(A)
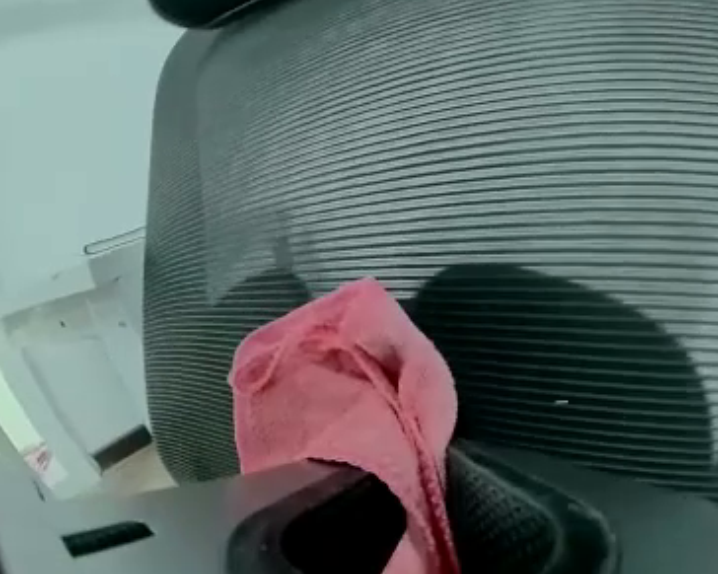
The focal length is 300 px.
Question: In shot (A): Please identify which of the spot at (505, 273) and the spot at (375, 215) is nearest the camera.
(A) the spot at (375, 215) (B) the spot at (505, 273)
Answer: (B)

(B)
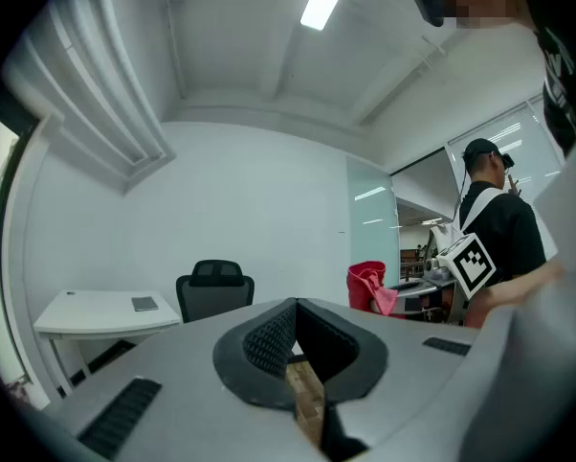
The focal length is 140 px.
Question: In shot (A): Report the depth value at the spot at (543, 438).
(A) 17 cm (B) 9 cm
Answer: (B)

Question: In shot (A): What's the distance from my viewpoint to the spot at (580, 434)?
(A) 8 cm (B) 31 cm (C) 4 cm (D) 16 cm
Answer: (A)

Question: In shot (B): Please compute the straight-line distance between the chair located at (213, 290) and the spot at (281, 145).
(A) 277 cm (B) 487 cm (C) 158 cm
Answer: (C)

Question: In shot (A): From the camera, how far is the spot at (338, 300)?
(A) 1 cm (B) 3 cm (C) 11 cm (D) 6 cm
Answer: (C)

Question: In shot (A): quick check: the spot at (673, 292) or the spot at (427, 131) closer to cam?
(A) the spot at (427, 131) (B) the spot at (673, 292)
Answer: (B)

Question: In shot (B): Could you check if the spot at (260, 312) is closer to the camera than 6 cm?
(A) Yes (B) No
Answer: (B)

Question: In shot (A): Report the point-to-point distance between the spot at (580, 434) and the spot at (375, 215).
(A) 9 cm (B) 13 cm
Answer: (B)

